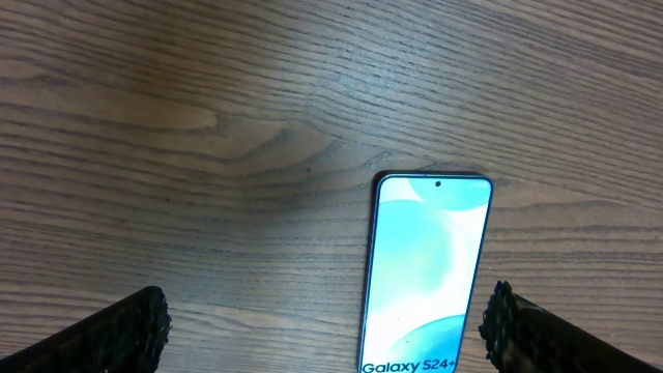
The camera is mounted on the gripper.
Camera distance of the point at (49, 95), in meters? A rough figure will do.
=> Approximately 0.17 m.
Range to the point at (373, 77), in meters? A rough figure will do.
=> Approximately 0.19 m.
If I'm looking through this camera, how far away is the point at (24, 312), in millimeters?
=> Approximately 201 mm.
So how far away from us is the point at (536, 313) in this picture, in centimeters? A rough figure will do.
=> Approximately 8 cm.
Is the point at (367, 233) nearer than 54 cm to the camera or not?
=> Yep.
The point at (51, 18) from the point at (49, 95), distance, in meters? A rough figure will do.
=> Approximately 0.04 m.
